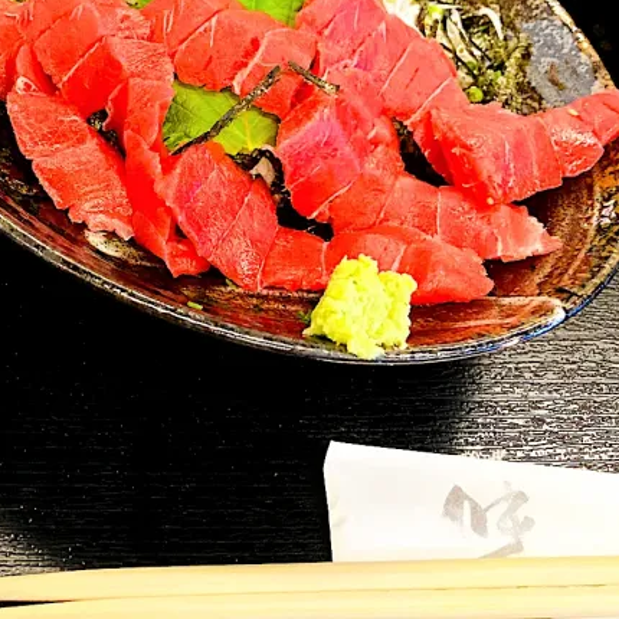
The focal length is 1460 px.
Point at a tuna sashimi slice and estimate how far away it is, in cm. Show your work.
Pixel: (416, 262)
Endpoints: (333, 238), (493, 287)
Size in pixels = √((493 − 333)² + (287 − 238)²) = 167 px
True size ≈ 4.7 cm
Distance = focal length × true size / size in pixels = 1460 × 4.7 / 167 = 41.1 cm
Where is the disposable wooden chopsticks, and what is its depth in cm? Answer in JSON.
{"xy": [366, 579], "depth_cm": 33.7}
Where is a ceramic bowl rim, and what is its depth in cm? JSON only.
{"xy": [143, 298], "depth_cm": 37.0}
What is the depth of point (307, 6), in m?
0.478
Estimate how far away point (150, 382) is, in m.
0.399
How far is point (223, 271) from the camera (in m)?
0.405
